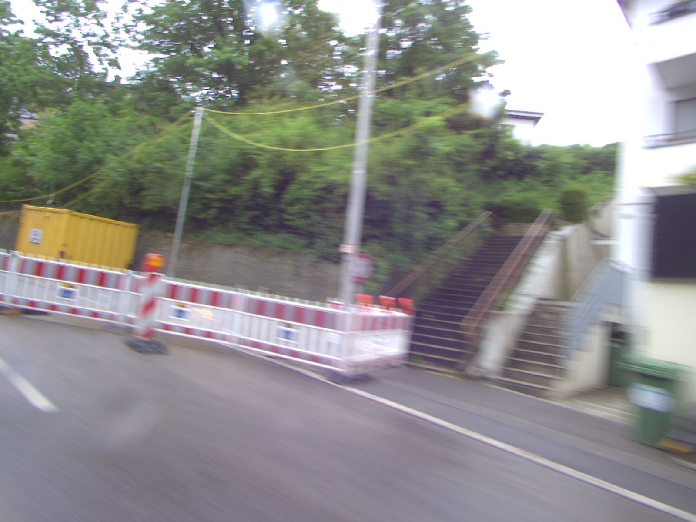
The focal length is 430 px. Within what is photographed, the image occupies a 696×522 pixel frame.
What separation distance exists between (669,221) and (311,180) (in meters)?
7.86

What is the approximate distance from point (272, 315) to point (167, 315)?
4.35 metres

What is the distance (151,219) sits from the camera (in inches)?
636

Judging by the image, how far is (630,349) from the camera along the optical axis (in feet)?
32.2

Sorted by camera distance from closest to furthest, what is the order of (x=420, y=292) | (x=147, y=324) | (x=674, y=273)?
(x=674, y=273), (x=147, y=324), (x=420, y=292)

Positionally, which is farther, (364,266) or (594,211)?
(594,211)

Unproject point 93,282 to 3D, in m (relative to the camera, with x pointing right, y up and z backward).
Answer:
(-4.65, -0.39, -8.22)

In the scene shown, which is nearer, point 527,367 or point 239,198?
point 527,367

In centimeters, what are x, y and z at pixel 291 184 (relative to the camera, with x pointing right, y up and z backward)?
(-155, 203, -1211)

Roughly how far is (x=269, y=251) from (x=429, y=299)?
462 centimetres

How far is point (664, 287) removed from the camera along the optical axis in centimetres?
572

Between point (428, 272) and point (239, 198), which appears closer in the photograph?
point (428, 272)

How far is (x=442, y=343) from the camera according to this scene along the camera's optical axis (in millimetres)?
9148

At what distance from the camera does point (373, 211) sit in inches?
404

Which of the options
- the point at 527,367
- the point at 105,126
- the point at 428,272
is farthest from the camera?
the point at 105,126

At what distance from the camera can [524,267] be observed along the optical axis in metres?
11.9

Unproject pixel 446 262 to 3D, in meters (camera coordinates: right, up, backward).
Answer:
(2.97, -0.03, -12.75)

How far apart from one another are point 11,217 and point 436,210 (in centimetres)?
1941

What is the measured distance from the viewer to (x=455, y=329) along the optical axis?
381 inches

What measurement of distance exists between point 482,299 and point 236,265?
7037 mm

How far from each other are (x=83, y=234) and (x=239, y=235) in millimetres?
4747

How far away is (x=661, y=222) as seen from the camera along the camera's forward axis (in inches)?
226

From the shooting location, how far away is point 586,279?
14861 millimetres
